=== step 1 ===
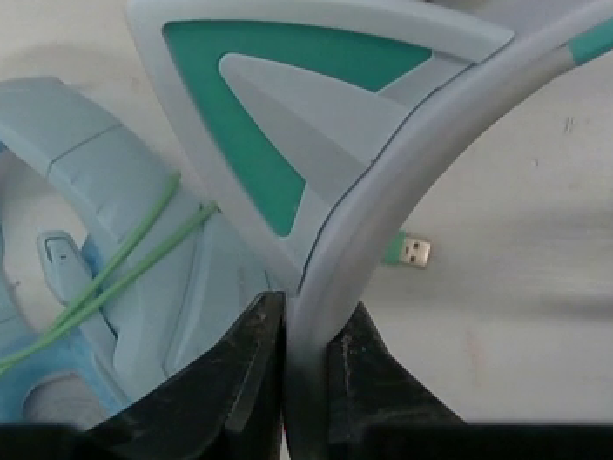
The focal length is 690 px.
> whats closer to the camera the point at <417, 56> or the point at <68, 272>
the point at <417, 56>
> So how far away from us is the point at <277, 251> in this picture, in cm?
11.6 cm
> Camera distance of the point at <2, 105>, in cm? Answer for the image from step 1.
27.0 cm
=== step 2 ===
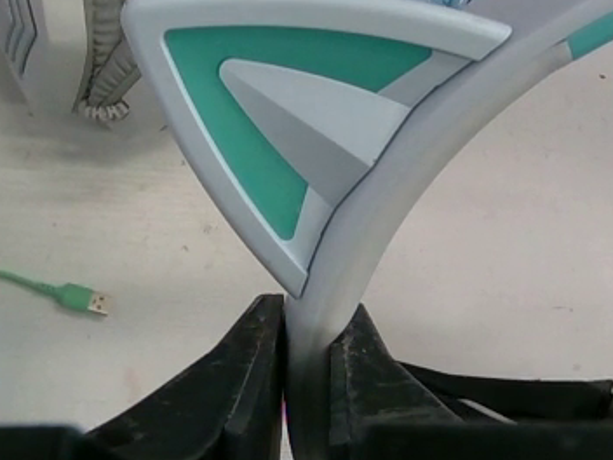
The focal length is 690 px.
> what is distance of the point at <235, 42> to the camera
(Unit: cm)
10.3 cm
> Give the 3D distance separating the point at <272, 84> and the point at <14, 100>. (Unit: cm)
35.6 cm
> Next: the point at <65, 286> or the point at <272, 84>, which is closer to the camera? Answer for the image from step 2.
the point at <272, 84>
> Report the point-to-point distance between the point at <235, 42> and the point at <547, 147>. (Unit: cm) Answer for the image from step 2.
51.5 cm
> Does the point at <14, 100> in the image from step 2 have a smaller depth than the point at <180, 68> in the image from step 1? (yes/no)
no
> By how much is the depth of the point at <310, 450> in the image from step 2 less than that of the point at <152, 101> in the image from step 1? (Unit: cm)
20.4 cm
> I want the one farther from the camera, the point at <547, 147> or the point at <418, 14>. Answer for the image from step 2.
the point at <547, 147>
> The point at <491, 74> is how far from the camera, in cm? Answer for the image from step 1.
9.6 cm
